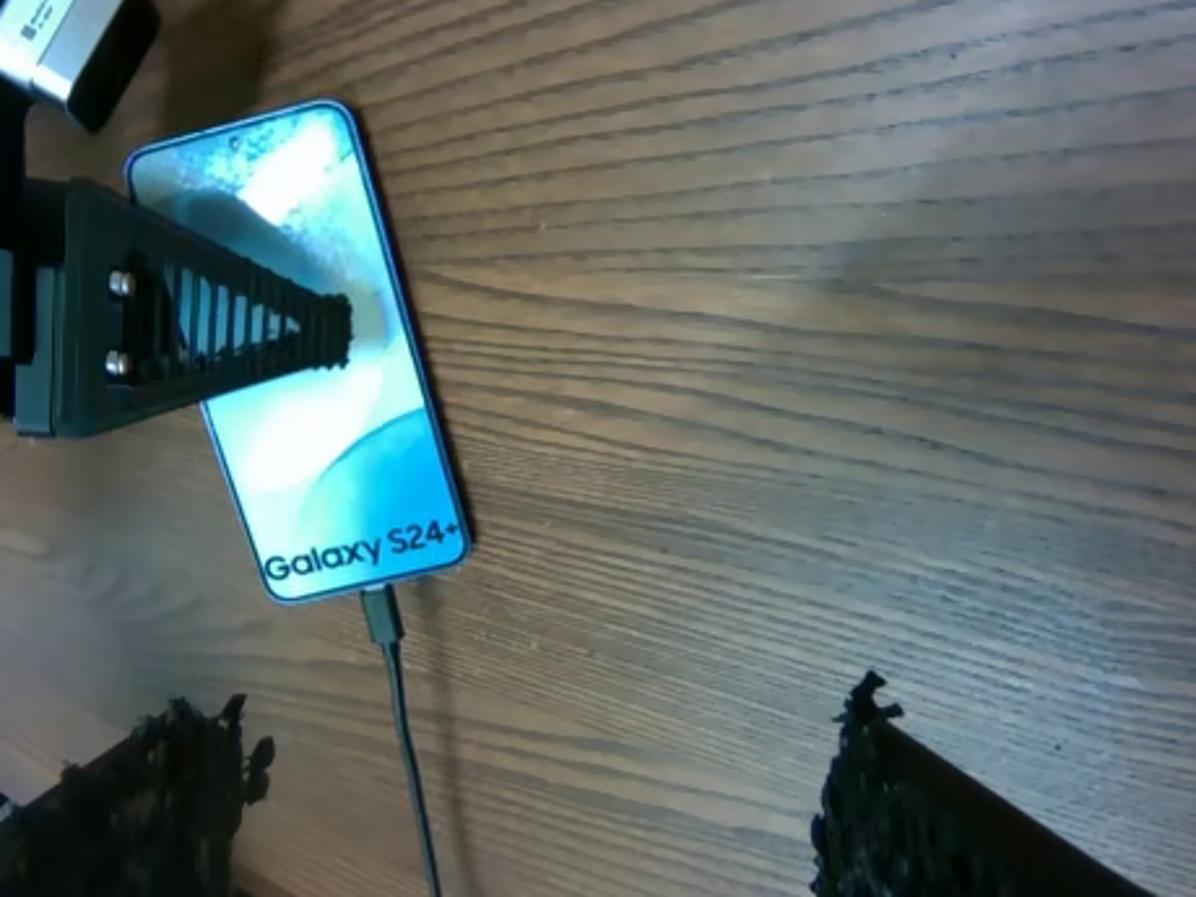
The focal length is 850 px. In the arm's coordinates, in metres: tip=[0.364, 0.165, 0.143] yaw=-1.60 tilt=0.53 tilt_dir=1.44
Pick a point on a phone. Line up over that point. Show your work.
Phone: pixel (326, 435)
Going straight down, the gripper lands at: (840, 393)
Gap right in the picture ≈ -0.166 m
Gap up in the picture ≈ -0.039 m
Picture right, in the arm's axes = (cos(yaw), sin(yaw)) = (cos(-1.60), sin(-1.60)) = (-0.029, -1.000)
Picture up, in the arm's axes = (-sin(yaw), cos(yaw)) = (1.000, -0.029)
Move = gap right × picture right + gap up × picture up = -0.166 × (-0.029, -1.000) + (-0.039) × (1.000, -0.029) = (-0.034, 0.167) m
New position = tip + move = (0.364, 0.165) + (-0.034, 0.167) = (0.330, 0.332) m
Length of the move = √((-0.034)² + 0.167²) = 0.170 m
Lined up to begin with (within 0.02 m)? 0.170 ≥ 0.02, so no
